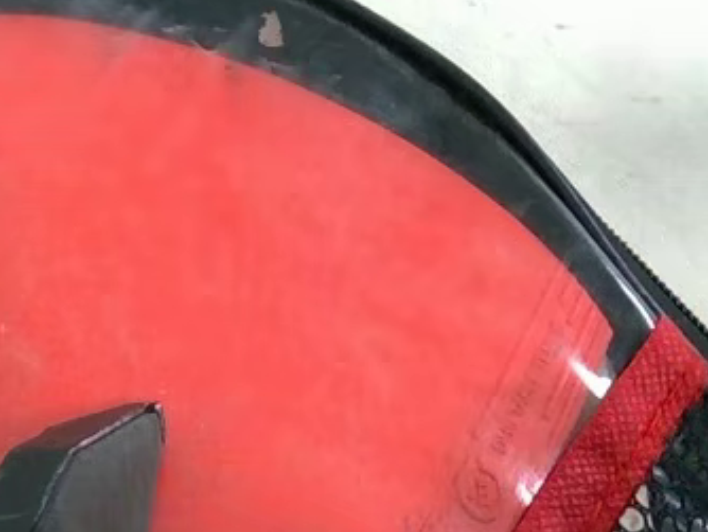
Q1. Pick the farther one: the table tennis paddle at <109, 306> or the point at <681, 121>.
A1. point at <681, 121>

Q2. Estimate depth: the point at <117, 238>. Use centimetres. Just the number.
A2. 12

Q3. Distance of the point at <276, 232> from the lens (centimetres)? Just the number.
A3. 13

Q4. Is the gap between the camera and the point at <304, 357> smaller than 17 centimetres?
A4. yes

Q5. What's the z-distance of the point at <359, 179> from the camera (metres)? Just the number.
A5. 0.14

